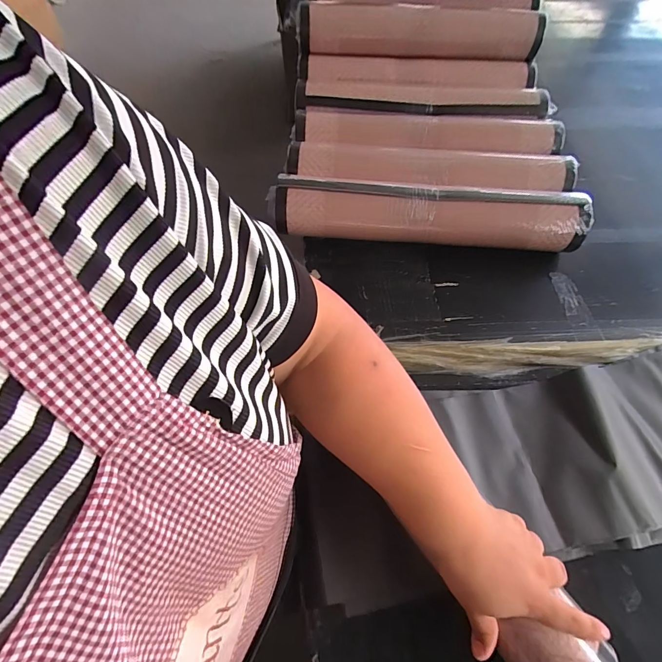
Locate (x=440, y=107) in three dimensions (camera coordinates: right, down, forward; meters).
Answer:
(0.212, -0.434, 0.729)

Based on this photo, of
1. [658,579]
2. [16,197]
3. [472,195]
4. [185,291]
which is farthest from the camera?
[472,195]

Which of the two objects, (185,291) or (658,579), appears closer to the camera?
(185,291)

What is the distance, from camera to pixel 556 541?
17.29 inches

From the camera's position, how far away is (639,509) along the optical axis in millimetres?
442

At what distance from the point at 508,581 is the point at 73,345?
36.4 centimetres

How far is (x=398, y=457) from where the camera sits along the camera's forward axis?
30.2cm

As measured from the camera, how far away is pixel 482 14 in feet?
2.41

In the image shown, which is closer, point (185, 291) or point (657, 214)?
point (185, 291)

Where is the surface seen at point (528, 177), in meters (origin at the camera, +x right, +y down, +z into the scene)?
(0.333, -0.260, 0.635)

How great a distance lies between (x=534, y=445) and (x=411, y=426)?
0.28m

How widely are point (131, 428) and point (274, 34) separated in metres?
2.36

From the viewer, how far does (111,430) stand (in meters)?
0.16

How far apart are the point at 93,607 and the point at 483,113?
86.4cm

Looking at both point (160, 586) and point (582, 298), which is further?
point (582, 298)

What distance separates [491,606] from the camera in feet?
1.04

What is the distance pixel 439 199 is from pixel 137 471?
1.863 feet

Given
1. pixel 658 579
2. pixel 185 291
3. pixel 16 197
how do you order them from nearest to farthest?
pixel 16 197 → pixel 185 291 → pixel 658 579

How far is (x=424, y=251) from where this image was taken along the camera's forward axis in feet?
2.11

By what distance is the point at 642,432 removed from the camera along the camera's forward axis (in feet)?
1.61

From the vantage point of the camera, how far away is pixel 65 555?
0.15 meters

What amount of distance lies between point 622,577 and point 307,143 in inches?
29.87

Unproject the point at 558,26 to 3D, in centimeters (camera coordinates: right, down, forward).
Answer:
(62.6, -83.7, 103.1)
